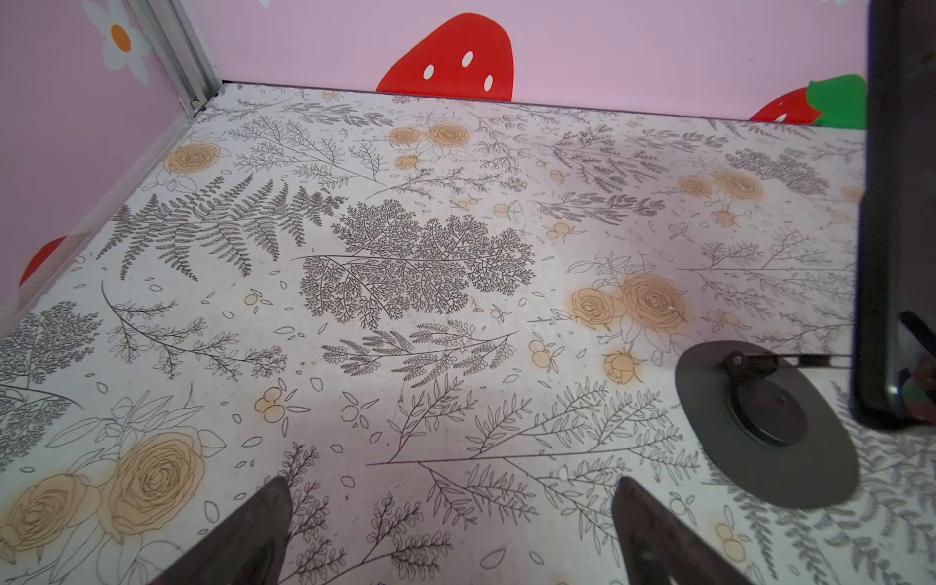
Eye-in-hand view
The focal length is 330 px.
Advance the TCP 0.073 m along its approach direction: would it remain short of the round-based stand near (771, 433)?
no
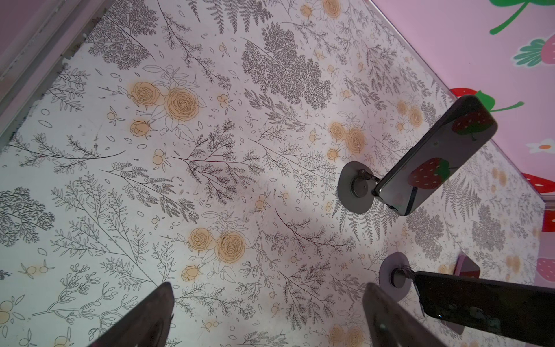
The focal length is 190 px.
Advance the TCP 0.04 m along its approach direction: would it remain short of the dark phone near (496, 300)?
yes
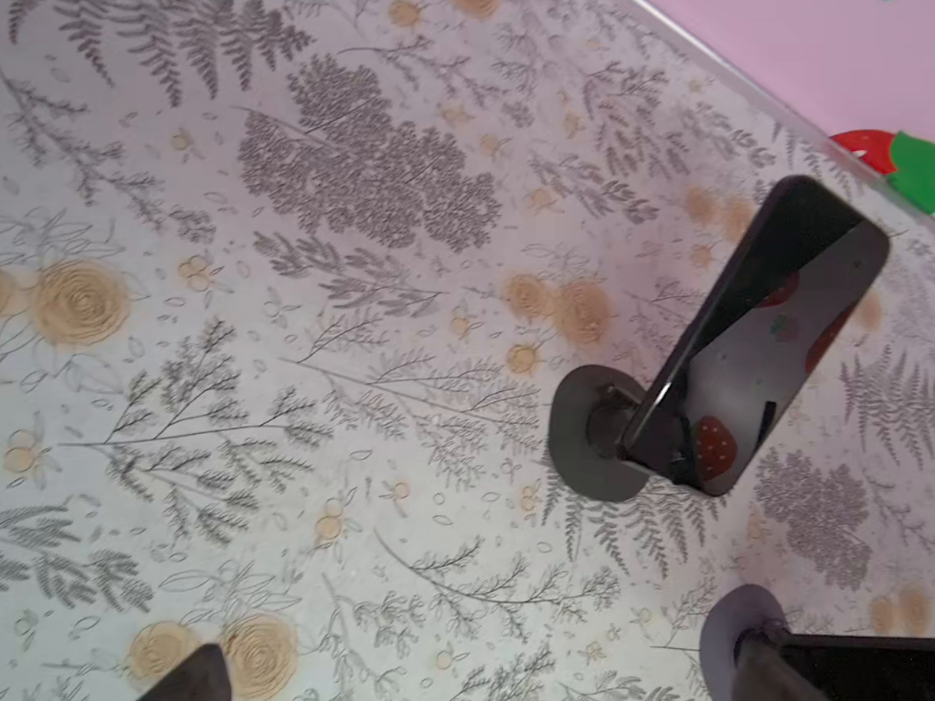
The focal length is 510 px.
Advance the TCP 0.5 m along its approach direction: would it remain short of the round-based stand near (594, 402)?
no
